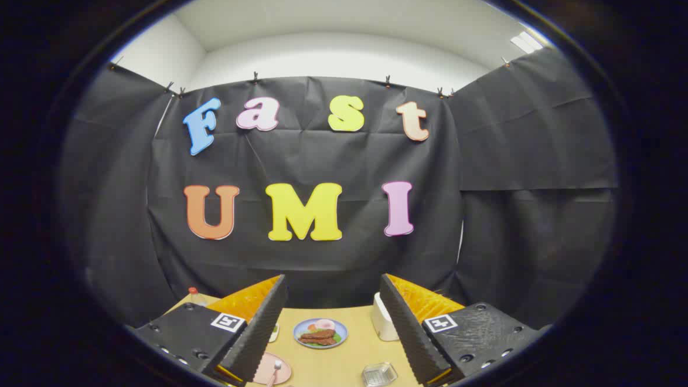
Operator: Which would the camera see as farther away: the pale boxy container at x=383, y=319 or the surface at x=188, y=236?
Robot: the surface at x=188, y=236
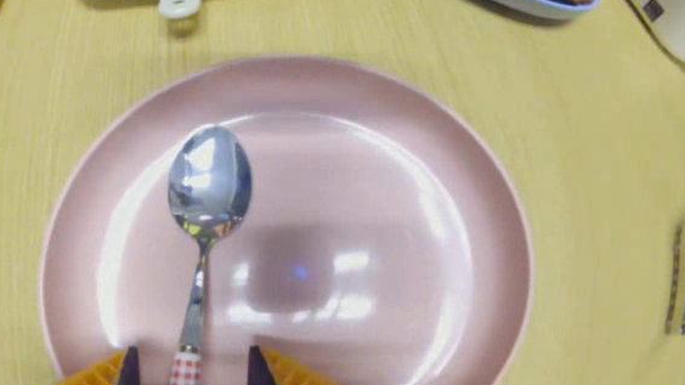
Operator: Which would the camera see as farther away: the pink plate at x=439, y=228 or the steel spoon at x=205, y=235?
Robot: the pink plate
